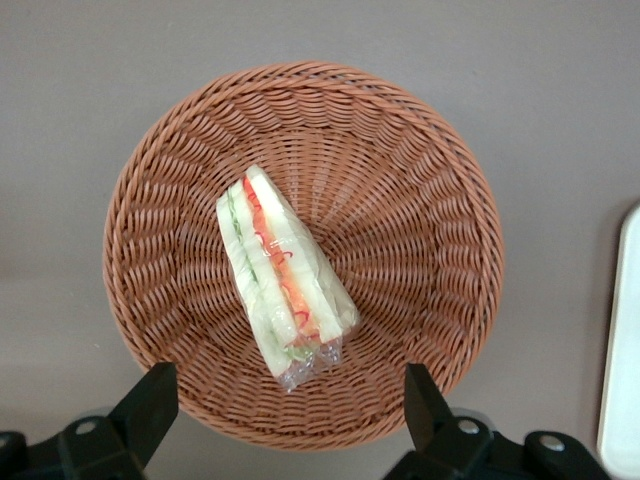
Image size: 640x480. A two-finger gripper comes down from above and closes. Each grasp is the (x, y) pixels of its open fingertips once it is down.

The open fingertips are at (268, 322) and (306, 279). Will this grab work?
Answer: No

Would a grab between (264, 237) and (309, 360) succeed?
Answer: No

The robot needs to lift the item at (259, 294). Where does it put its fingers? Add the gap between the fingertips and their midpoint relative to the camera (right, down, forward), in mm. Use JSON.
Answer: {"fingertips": [[242, 346], [334, 253]], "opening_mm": 83, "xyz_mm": [-22, 34, 238]}

